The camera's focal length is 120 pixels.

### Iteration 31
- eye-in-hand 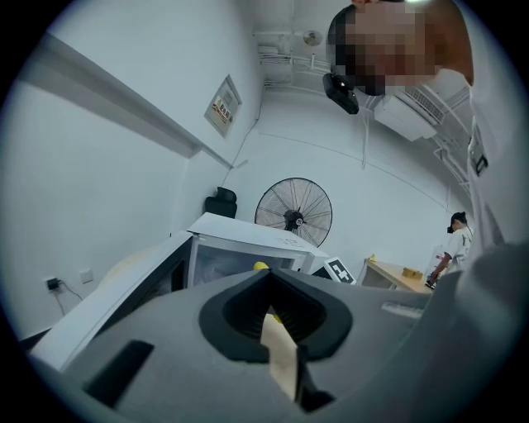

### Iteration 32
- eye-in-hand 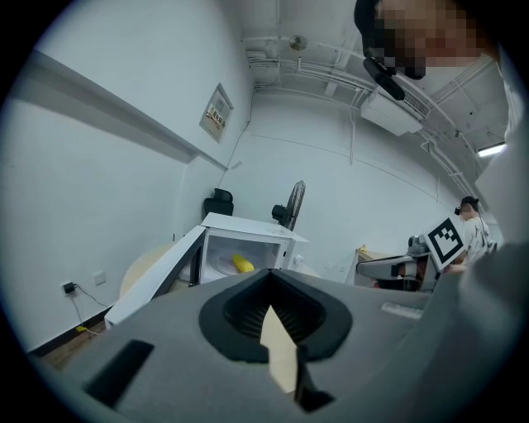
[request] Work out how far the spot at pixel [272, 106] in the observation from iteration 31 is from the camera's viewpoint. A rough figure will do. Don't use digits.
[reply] Five feet
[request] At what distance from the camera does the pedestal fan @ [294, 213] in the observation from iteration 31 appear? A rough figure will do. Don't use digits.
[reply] Four feet
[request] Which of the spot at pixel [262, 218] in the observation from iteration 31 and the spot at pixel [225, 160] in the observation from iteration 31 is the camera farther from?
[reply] The spot at pixel [225, 160] in the observation from iteration 31
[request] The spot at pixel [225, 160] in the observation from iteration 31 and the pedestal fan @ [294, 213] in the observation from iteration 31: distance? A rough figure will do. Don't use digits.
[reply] Three feet
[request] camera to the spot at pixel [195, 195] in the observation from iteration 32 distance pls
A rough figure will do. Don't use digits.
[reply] Four feet
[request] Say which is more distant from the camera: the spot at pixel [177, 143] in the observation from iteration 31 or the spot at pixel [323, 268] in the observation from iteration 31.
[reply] The spot at pixel [177, 143] in the observation from iteration 31
